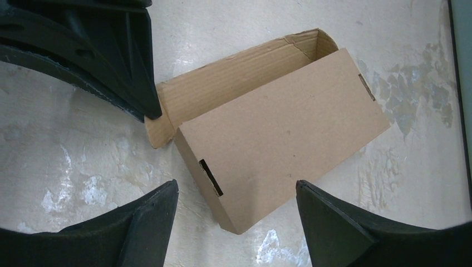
Q1. Say the depth of the box located at <273, 113>.
Options: 38.0 cm | 19.6 cm | 10.2 cm
A1. 19.6 cm

Q2. Should the jaws be shifted right to match up with the box located at <273, 113>?
Options: Yes | No
A2. Yes

